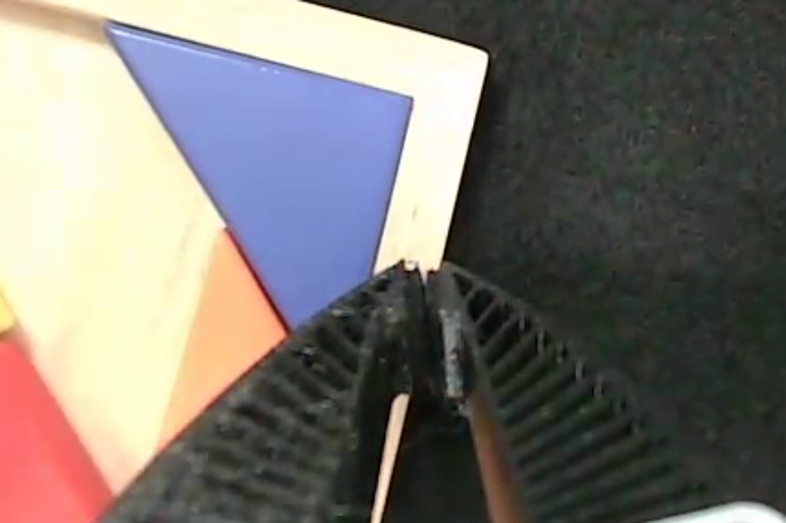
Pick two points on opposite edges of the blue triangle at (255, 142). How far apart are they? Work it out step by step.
Physical size ~ 2.9 cm
Opposite edges: (197, 179), (352, 83)
Apparent size = sqrt((352 - 197)**2 + (179 - 83)**2) = 182 px
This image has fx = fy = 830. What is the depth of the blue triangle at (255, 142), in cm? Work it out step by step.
Distance = focal length * physical size / apparent size = 830 * 2.9 / 182 = 13.2 cm
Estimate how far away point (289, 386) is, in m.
0.101
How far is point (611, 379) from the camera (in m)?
0.104
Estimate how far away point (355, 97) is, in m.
0.136
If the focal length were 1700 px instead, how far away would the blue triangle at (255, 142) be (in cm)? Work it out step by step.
Distance = focal length * physical size / apparent size = 1700 * 2.9 / 182 = 27.1 cm
